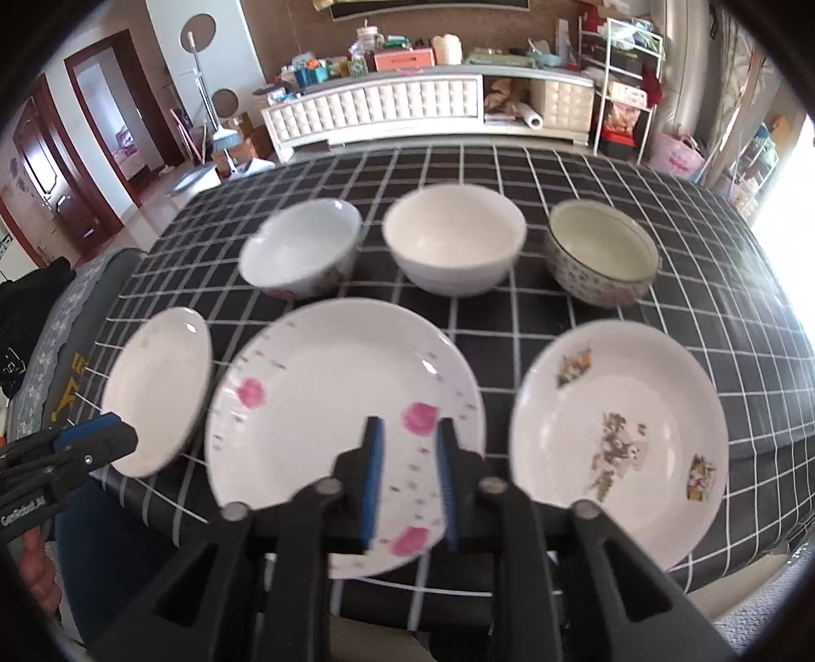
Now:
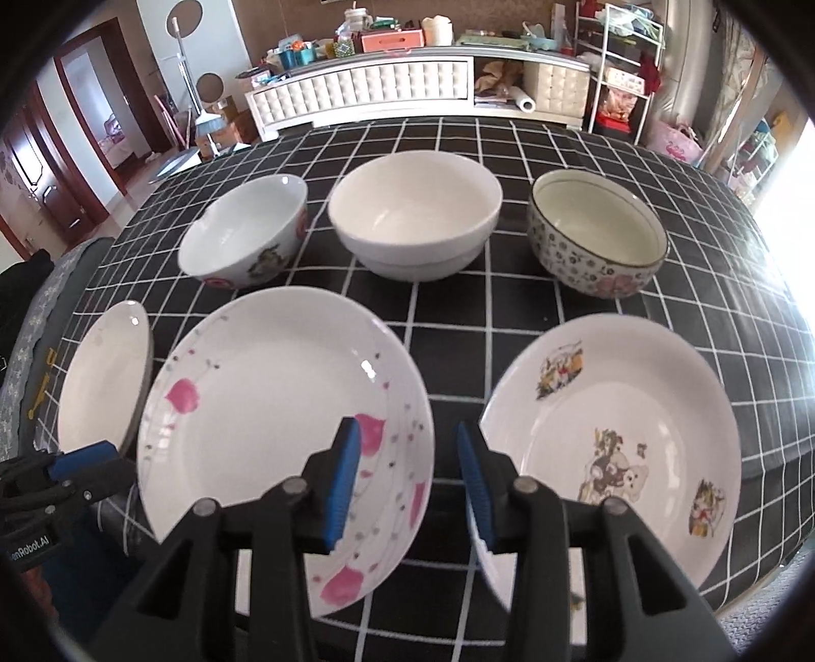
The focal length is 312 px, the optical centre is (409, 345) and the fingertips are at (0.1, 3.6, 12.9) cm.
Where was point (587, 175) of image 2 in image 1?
[594, 204]
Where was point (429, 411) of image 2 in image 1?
[478, 399]
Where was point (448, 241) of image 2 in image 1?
[482, 265]
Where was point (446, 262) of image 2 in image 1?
[480, 281]
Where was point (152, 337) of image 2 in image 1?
[210, 342]
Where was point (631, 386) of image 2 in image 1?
[632, 379]
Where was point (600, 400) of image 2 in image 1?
[607, 389]
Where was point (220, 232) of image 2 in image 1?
[276, 249]
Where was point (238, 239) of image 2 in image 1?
[295, 256]
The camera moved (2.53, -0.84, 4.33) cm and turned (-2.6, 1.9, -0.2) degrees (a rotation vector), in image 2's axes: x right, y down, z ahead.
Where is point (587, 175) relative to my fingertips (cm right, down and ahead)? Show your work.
Match in image 1: (594, 204)
Lens distortion: too large to triangulate
Estimated depth ≈ 18.6 cm
Right of the camera ≈ 13.8 cm
Down from the camera ≈ -13.2 cm
Offset = (right, down, depth) - fingertips = (13.8, -13.2, 18.6) - (0.1, 3.6, 12.9) = (13.7, -16.8, 5.7) cm
Between the fingers? no
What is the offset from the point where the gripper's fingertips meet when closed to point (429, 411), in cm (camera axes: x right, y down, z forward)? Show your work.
Match in image 1: (478, 399)
Lens distortion: small
Without the rotation = (478, 399) rotated by (2.6, -1.9, 0.2) degrees = (467, 384)
Shift in x = 467 - 429 = 38 px
Pixels from centre = 467 - 409 = 58 px
Depth = (focal length × move right - pixels from centre × move ahead) / shift = (312 × 2.53 - 58 × 4.33) / 38 = (789.36 - 251.14) / 38 = 538.22 / 38 = 14.2 cm
Right of the camera = (x - centre x) × depth / focal length = (429 - 409) × 14.2 / 312 = 0.9 cm
Down from the camera = (y - centre y) × depth / focal length = (411 - 345) × 14.2 / 312 = 3.0 cm
Offset = (right, down, depth) - fingertips = (0.9, 3.0, 14.2) - (0.1, 3.6, 12.9) = (0.8, -0.6, 1.3) cm
Between the fingers? maybe
